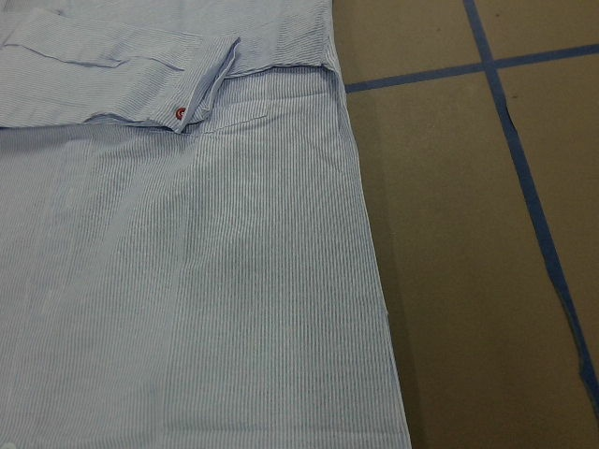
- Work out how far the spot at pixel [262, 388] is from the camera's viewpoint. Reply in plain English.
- Its depth is about 29.5 cm.
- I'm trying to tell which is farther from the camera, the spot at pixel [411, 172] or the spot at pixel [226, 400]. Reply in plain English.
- The spot at pixel [411, 172] is farther.
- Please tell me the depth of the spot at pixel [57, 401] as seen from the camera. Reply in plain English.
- 31.3 cm from the camera.
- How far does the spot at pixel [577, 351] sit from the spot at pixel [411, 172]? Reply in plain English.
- Roughly 16.7 cm.
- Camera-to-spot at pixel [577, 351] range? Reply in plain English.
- About 27.6 cm from the camera.
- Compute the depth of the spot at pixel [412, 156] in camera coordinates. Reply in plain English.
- I'd estimate 35.3 cm.
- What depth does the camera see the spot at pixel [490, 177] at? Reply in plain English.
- That's 33.4 cm.
